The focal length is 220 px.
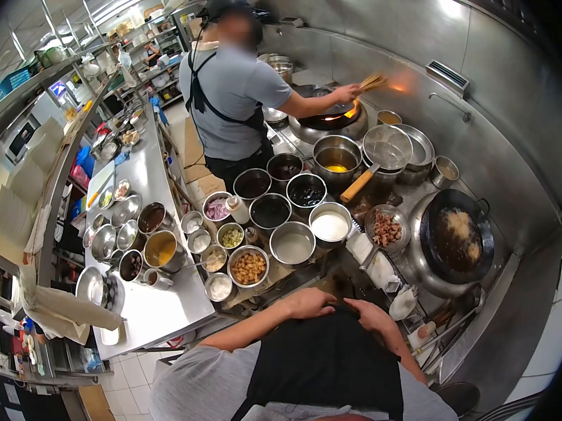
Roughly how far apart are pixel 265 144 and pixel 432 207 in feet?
2.719

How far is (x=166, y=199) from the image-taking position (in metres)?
1.016

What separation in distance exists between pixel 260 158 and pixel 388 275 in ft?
2.583

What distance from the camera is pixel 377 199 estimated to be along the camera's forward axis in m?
1.021

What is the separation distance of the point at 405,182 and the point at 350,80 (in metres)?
0.870

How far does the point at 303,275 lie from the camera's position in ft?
4.522

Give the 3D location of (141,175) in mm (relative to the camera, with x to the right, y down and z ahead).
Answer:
(-899, -231, 1171)

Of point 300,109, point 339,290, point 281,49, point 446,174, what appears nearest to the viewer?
point 300,109

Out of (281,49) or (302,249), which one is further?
(281,49)

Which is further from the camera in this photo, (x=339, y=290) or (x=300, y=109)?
(x=339, y=290)

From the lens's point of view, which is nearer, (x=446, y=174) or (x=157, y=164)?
(x=446, y=174)

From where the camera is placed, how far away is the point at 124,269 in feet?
2.510

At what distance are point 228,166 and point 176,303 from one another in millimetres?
663

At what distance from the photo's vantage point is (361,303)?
521 mm

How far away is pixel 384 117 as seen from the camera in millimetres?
1196

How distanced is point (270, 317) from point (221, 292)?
41.2 cm

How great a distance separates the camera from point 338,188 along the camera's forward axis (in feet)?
3.205

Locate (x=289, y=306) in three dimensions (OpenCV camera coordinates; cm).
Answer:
(2.1, 21.8, 45.4)

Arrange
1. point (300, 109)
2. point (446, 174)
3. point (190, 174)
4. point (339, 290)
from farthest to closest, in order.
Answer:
1. point (190, 174)
2. point (339, 290)
3. point (446, 174)
4. point (300, 109)

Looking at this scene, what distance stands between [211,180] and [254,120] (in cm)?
125.8

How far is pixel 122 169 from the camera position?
1.211 m

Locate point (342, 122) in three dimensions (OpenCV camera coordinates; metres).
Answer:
(0.364, -0.512, 1.148)

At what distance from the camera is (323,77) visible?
1454 mm
